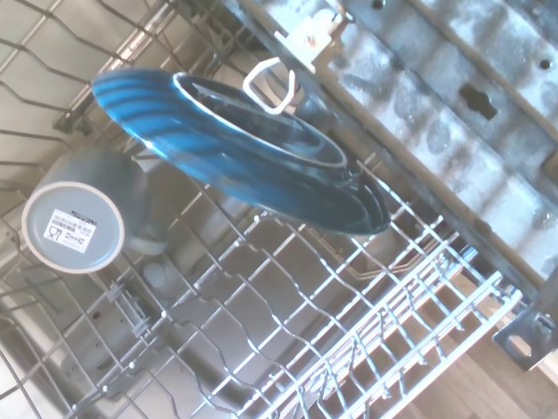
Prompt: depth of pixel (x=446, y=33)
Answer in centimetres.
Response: 29.0 cm

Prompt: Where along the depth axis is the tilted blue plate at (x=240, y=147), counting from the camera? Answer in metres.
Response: 0.315 m

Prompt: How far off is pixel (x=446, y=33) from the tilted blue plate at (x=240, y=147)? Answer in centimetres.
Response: 11.6 cm

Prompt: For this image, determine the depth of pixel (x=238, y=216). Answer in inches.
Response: 22.2 in

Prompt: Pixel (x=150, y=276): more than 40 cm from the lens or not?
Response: yep

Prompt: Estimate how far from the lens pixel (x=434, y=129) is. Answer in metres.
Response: 0.295 m

